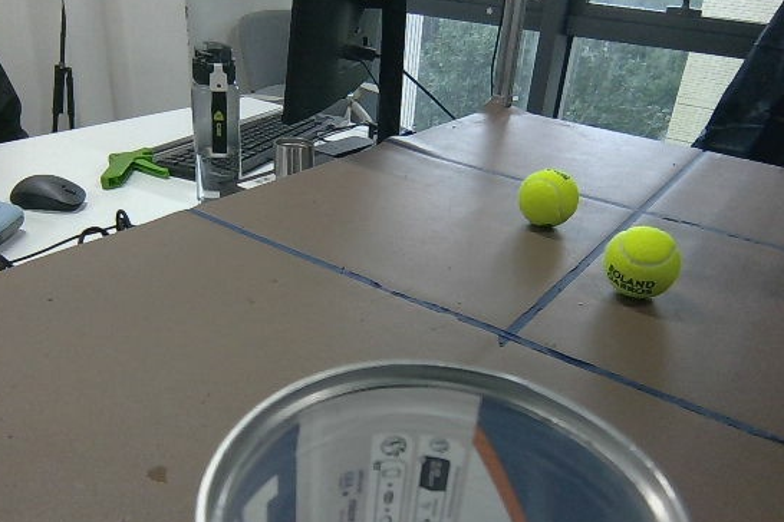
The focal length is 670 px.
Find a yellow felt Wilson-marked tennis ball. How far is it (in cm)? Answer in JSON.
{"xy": [644, 254], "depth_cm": 60.3}
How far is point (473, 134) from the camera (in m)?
1.133
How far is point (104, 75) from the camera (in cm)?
244.0
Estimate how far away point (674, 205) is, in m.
0.882
